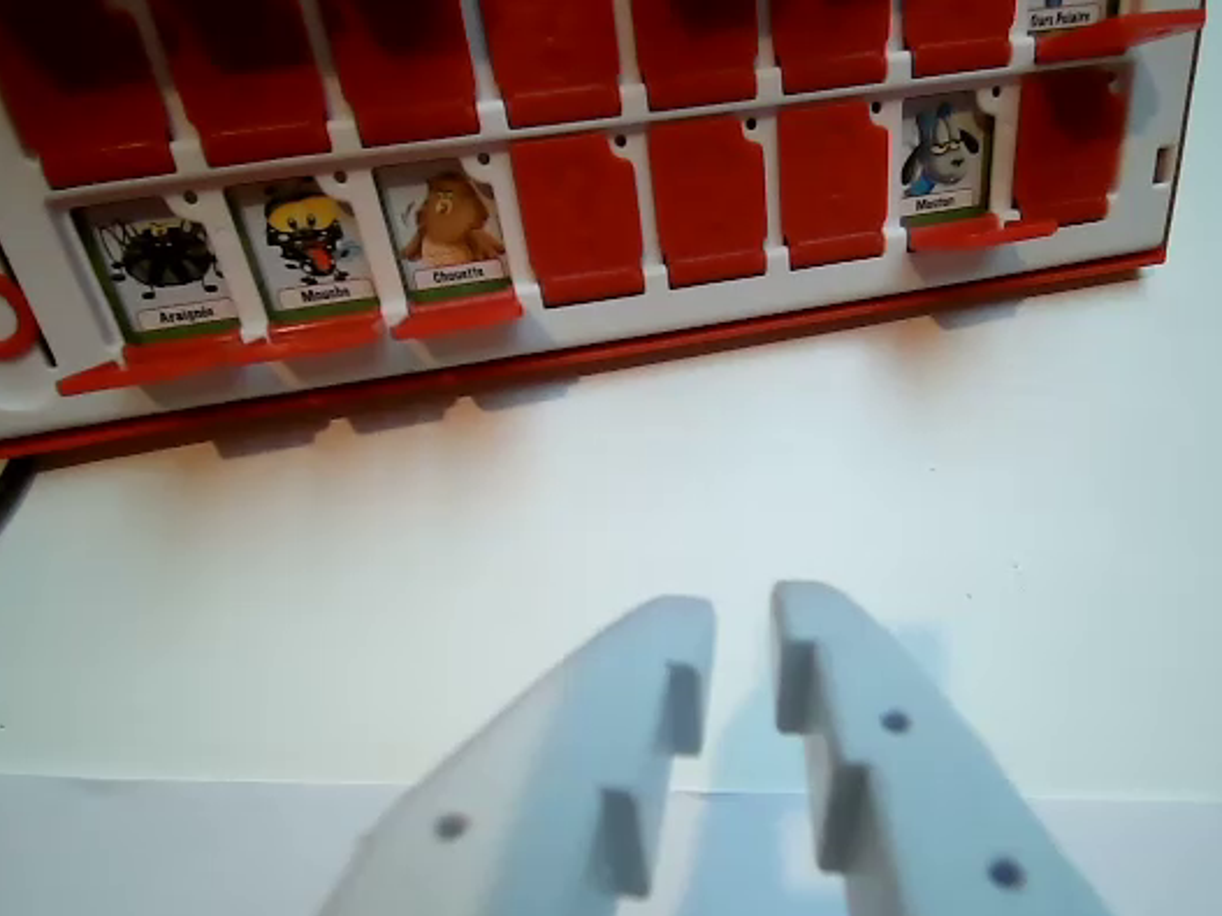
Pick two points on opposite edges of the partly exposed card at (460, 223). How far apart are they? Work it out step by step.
Physical span ≈ 2.4 cm
Edge pixels: (396, 240), (497, 215)
Apparent span = √((497 − 396)² + (240 − 215)²) = 104 px
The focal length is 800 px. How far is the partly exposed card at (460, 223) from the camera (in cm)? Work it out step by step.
Depth = focal length × physical span ÷ apparent span = 800 × 2.4 ÷ 104 = 18.5 cm
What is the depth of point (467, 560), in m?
0.198
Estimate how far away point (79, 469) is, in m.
0.199
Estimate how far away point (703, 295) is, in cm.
20.3
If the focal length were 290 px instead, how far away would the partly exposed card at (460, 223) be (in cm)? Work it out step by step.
Depth = focal length × physical span ÷ apparent span = 290 × 2.4 ÷ 104 = 6.7 cm
